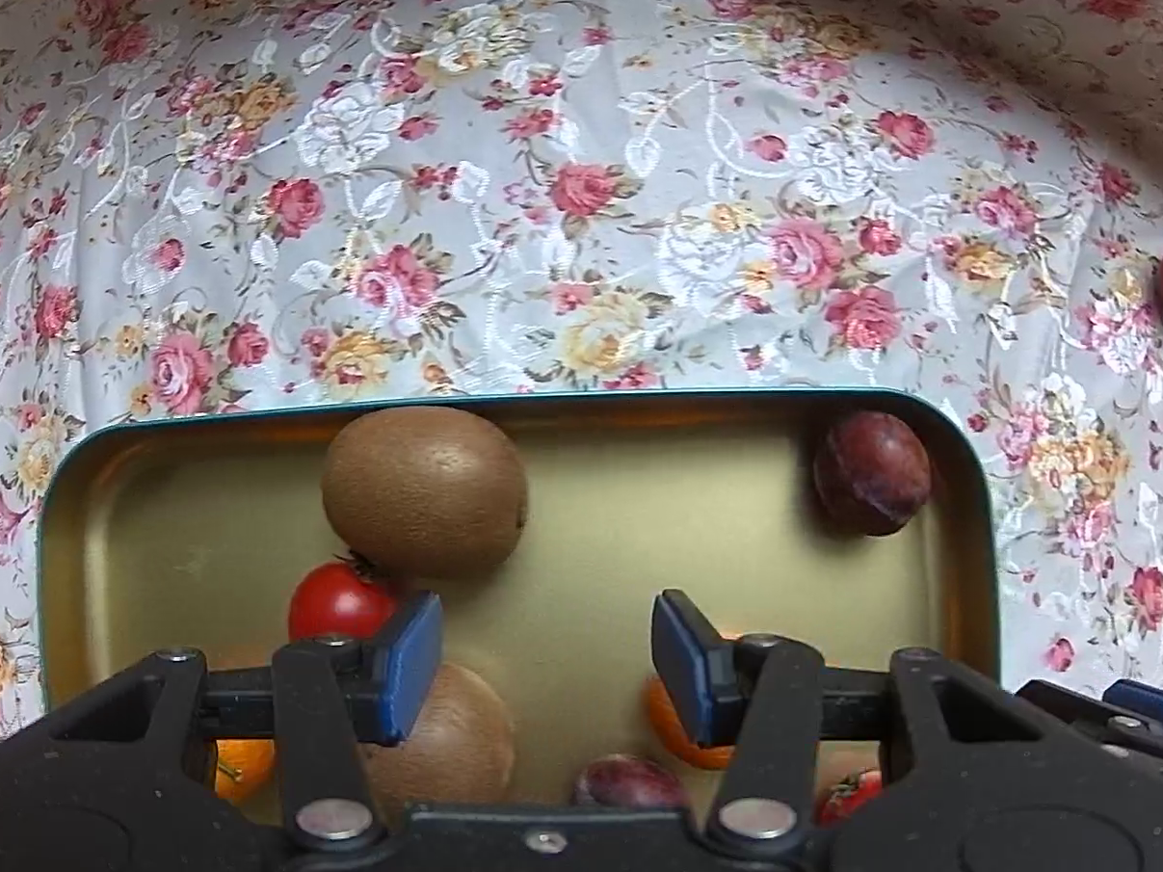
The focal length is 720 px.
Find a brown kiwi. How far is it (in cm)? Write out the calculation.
Pixel: (422, 487)
Edge pixels: (322, 491), (526, 491)
Size in pixels = 526 - 322 = 204 px
Actual size ≈ 5.7 cm
Distance = focal length · actual size / size in pixels = 720 · 5.7 / 204 = 20.1 cm
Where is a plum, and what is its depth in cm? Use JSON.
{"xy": [871, 465], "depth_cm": 20.5}
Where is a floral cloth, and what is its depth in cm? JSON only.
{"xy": [175, 113], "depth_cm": 27.2}
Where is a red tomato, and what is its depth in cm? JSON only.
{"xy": [336, 595], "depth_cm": 19.9}
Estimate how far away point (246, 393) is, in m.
0.239
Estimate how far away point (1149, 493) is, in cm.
22.1
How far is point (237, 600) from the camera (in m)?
0.226
